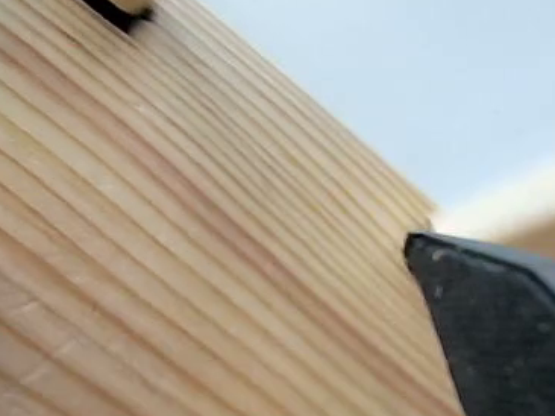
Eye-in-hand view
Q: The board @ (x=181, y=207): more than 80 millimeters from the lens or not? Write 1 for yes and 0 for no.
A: 1
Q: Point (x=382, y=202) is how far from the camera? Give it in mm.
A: 163 millimeters
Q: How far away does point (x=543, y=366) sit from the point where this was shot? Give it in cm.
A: 6.8 centimeters
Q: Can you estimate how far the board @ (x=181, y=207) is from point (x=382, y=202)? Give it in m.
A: 0.080 meters
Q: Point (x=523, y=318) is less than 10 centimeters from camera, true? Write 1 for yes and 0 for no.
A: 1
